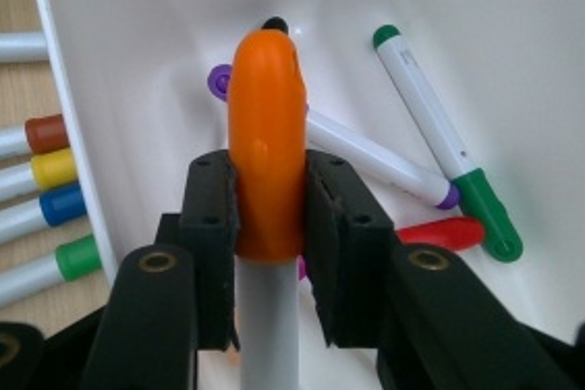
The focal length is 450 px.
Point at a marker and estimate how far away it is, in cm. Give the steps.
Position in the image: (482, 206)
Opposite edges: (377, 29), (513, 260)
Size in pixels = √((513 − 377)² + (260 − 29)²) = 268 px
Actual size ≈ 13.4 cm
Distance = focal length × actual size / size in pixels = 450 × 13.4 / 268 = 22.5 cm
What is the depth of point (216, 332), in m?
0.077
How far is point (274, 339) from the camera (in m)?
0.101
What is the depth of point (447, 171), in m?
0.228
